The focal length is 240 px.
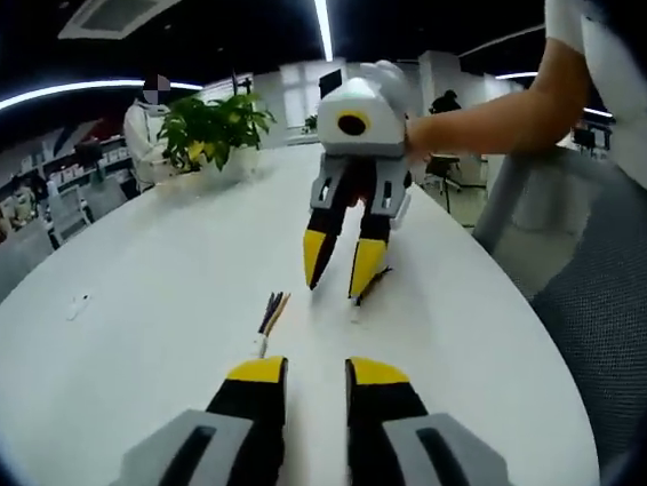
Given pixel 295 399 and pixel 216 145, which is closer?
pixel 295 399

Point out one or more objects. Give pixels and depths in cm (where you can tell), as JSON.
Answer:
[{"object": "small white scrap", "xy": [76, 303]}, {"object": "potted plant", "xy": [212, 125], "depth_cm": 57.7}, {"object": "grey mesh chair", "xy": [626, 305]}]

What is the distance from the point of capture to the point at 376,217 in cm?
19.3

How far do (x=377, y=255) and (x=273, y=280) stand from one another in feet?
0.416

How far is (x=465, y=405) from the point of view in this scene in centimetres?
11.1

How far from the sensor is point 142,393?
0.124 metres

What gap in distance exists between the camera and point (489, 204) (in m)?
0.293

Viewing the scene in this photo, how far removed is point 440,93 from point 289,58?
10.924 feet

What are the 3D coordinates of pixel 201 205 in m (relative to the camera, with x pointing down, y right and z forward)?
(-0.099, -0.316, 0.568)

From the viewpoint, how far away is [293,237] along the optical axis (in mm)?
352

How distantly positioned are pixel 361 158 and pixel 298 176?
52.2cm

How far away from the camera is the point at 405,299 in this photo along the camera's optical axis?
21.6cm

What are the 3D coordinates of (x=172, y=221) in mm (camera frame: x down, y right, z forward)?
(-52, -356, 488)

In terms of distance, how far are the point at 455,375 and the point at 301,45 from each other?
5404 mm

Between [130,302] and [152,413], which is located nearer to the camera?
[152,413]

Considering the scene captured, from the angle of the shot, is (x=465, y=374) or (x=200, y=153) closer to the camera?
(x=465, y=374)

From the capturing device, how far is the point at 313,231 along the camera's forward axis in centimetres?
20.5

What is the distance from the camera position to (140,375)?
14.0 cm
